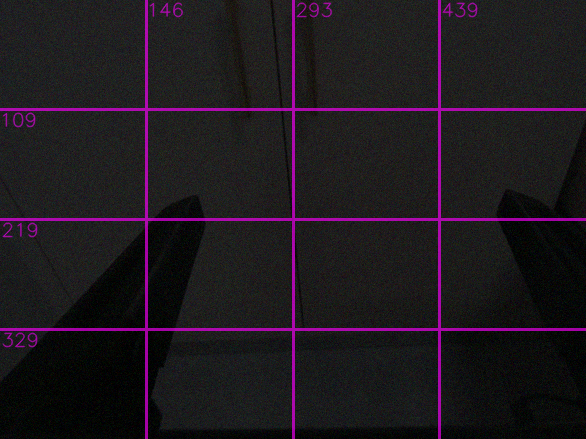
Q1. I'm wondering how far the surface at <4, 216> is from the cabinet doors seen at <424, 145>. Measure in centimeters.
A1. roughly 60.5 centimetres

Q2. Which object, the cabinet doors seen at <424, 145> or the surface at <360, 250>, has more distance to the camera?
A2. the surface at <360, 250>

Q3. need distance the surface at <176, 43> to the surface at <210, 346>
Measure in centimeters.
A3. roughly 58.2 centimetres

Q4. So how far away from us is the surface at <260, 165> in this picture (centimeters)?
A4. roughly 54.3 centimetres

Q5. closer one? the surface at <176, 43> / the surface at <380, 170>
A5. the surface at <176, 43>

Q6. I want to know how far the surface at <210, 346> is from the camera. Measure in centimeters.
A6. roughly 81.0 centimetres

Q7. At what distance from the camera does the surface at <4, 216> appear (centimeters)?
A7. roughly 59.1 centimetres

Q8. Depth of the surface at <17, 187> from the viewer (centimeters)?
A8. roughly 56.3 centimetres

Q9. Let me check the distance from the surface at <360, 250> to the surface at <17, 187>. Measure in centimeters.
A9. roughly 50.1 centimetres

